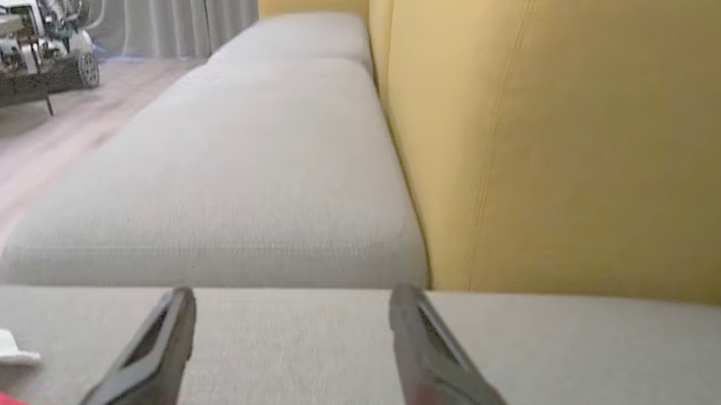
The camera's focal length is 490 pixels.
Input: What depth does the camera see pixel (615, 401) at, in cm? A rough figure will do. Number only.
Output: 33
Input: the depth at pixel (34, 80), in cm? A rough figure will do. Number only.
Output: 254
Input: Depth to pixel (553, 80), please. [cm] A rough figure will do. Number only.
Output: 46
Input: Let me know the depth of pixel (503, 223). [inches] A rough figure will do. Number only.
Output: 21
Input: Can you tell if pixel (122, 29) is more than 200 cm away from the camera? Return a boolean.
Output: True
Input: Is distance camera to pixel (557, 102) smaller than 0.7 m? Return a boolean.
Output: True
